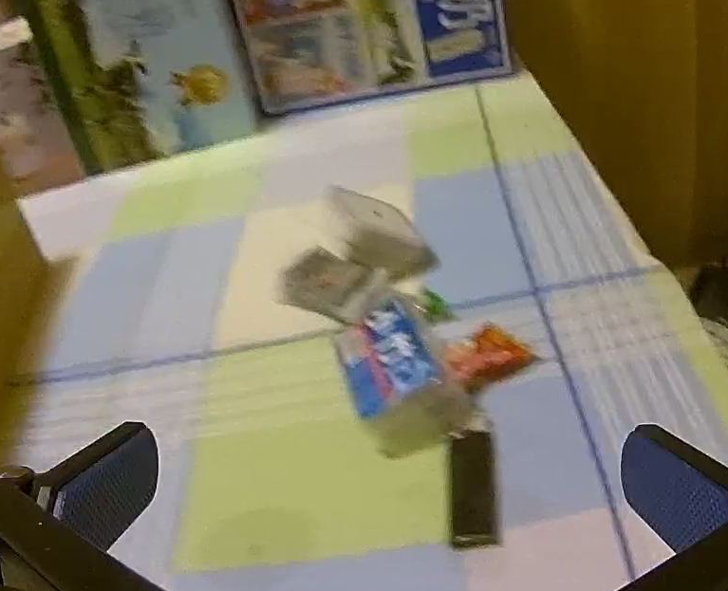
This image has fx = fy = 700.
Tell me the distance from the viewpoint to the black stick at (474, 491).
34.2 centimetres
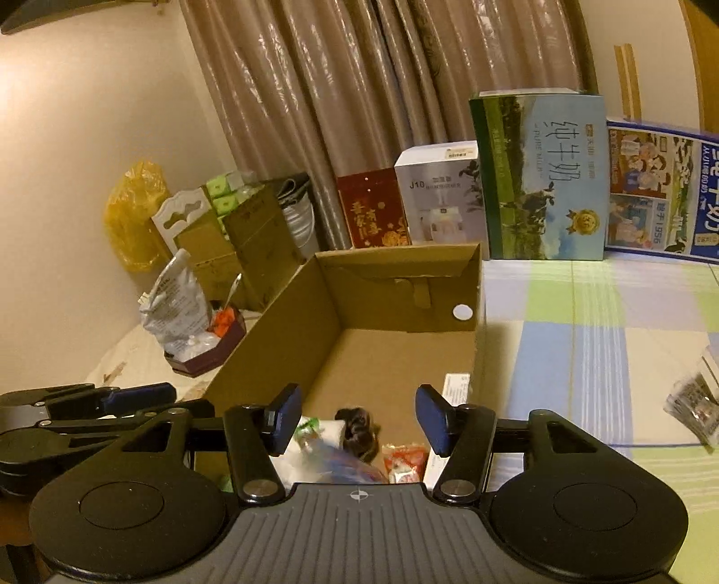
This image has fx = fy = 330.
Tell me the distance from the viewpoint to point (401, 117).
122.9 centimetres
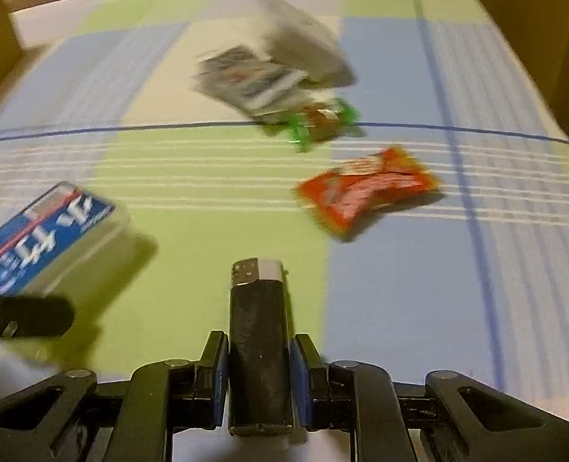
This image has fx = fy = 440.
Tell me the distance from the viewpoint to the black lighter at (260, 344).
14.6 centimetres
